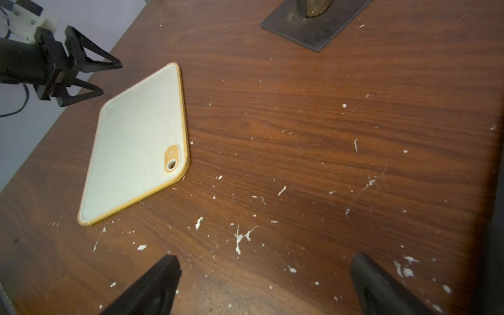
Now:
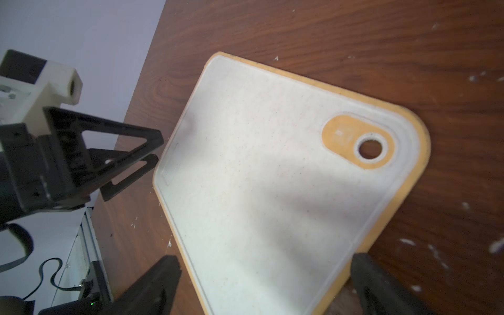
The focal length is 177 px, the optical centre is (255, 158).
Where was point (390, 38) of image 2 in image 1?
[255, 112]
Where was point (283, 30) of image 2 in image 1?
[212, 93]
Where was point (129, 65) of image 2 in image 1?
hidden
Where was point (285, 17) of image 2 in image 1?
[214, 86]
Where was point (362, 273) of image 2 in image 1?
on the gripper
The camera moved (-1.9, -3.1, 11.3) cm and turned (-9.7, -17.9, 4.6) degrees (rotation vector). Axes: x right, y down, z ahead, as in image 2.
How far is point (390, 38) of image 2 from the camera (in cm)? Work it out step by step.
In image 1: (255, 112)
Lens distortion: small, but non-square pixels can throw off triangulation
Depth ≈ 11.7 cm
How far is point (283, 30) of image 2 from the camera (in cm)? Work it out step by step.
In image 1: (212, 93)
Lens distortion: small, but non-square pixels can throw off triangulation
Depth ≈ 17.9 cm
